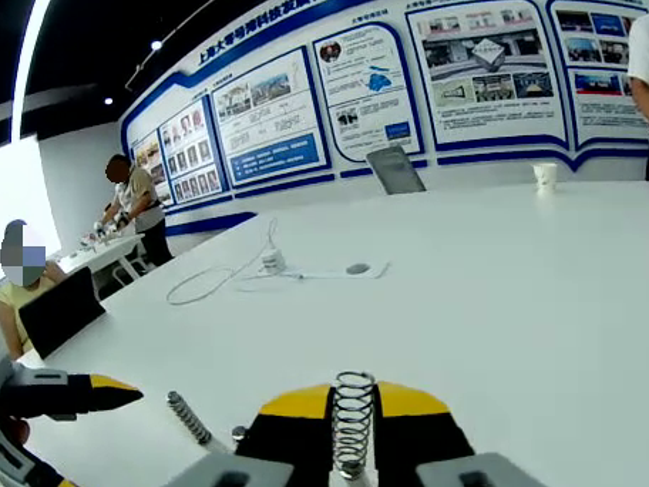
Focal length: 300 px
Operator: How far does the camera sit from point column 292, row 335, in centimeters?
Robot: 35.2 cm
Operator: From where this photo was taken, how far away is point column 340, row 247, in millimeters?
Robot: 626 mm
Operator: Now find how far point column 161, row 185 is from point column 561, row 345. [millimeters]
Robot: 4313 mm
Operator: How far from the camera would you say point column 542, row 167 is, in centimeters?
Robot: 60.9 cm
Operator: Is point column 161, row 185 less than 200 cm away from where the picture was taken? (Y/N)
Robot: N
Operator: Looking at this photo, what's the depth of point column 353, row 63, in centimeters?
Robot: 193.7 cm
